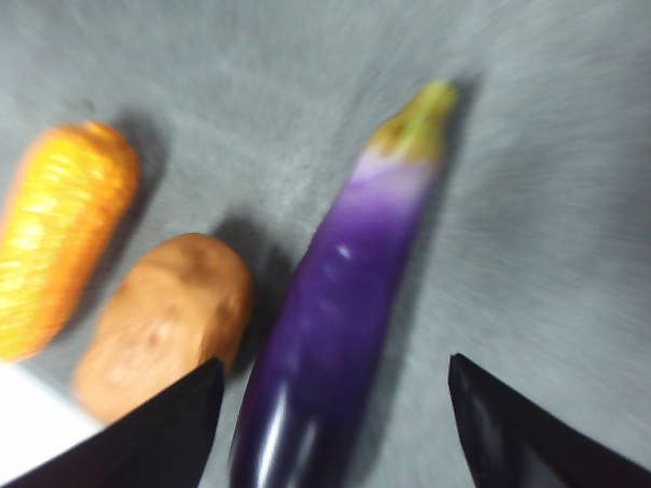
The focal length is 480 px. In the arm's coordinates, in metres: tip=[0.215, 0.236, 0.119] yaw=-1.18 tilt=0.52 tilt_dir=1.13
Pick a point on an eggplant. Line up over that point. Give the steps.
Eggplant: at (338, 323)
Where the gripper would land: (413, 325)
Error right in the picture ≈ -0.018 m
Error up in the picture ≈ 0.005 m
Picture right, in the arm's axes = (cos(yaw), sin(yaw)) = (cos(-1.18), sin(-1.18)) = (0.381, -0.925)
Picture up, in the arm's axes = (-sin(yaw), cos(yaw)) = (0.925, 0.381)
Move = error right × picture right + error up × picture up = -0.018 × (0.381, -0.925) + 0.005 × (0.925, 0.381) = (-0.002, 0.019) m
New position = tip + move = (0.215, 0.236) + (-0.002, 0.019) = (0.213, 0.255) m
Length of the move = √((-0.002)² + 0.019²) = 0.019 m
Lined up to begin with (within 0.02 m)? 0.019 < 0.02, so yes
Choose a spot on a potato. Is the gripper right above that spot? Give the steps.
Potato: at (172, 323)
Where the gripper would land: (413, 325)
Error right in the picture ≈ -0.086 m
Error up in the picture ≈ 0.002 m
Picture right, in the arm's axes = (cos(yaw), sin(yaw)) = (cos(-1.18), sin(-1.18)) = (0.381, -0.925)
Picture up, in the arm's axes = (-sin(yaw), cos(yaw)) = (0.925, 0.381)
Move = error right × picture right + error up × picture up = -0.086 × (0.381, -0.925) + 0.002 × (0.925, 0.381) = (-0.031, 0.080) m
New position = tip + move = (0.215, 0.236) + (-0.031, 0.080) = (0.184, 0.316) m
Length of the move = √((-0.031)² + 0.080²) = 0.086 m
Lined up (within 0.02 m)? 0.086 ≥ 0.02, so no
